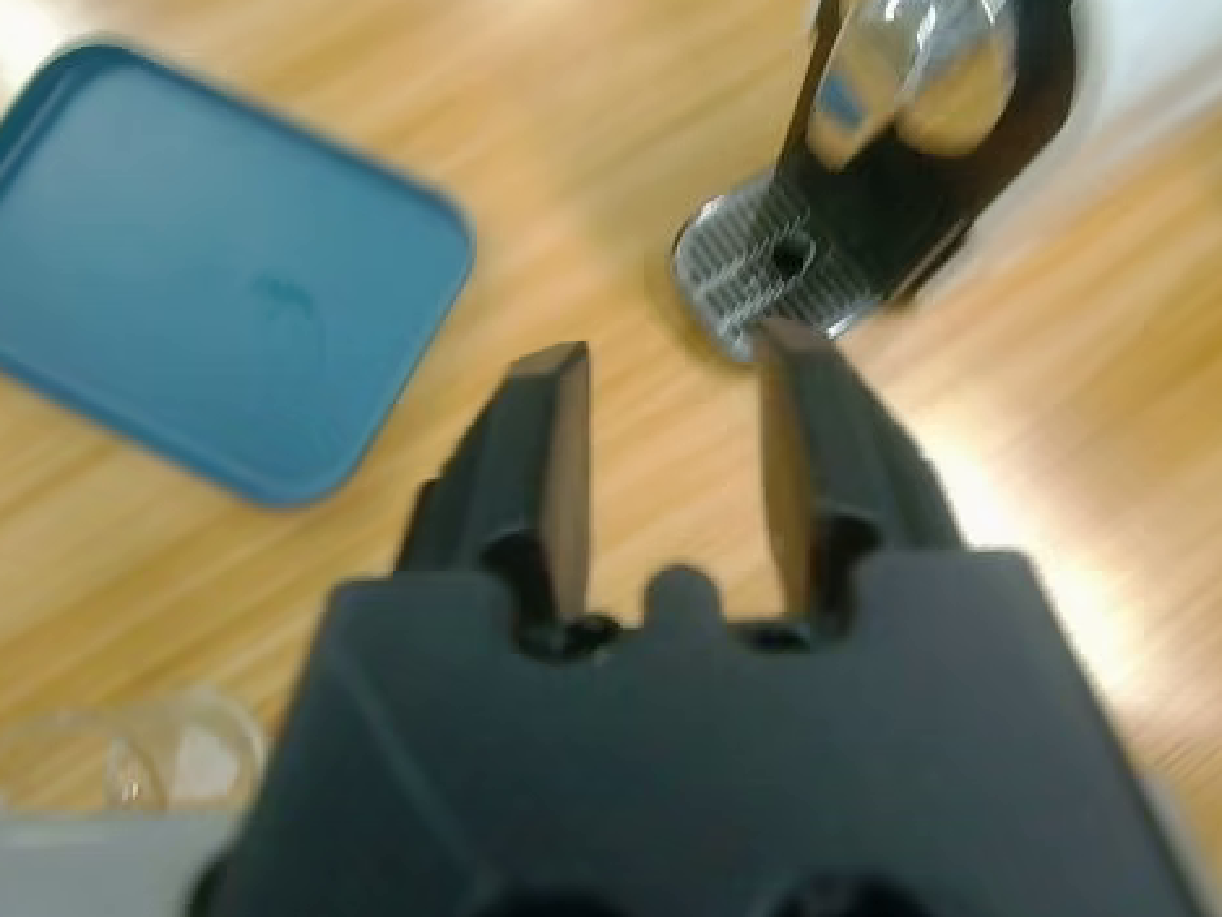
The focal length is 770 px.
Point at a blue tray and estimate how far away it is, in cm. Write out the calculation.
Pixel: (170, 259)
Edges: (107, 425), (263, 113)
Span in pixels = √((263 - 107)² + (425 - 113)²) = 349 px
Physical span ≈ 16.6 cm
Distance = focal length · physical span / span in pixels = 770 · 16.6 / 349 = 36.6 cm
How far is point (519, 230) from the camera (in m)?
0.376
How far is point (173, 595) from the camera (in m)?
0.341
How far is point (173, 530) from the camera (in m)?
0.346
